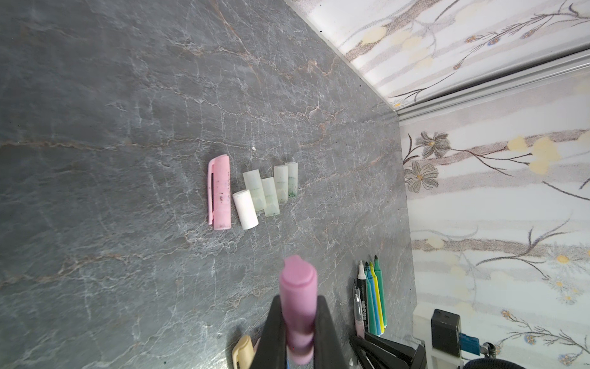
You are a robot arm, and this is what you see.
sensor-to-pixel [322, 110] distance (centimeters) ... 32
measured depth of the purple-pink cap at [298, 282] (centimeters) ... 7
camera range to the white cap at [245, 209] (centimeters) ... 19
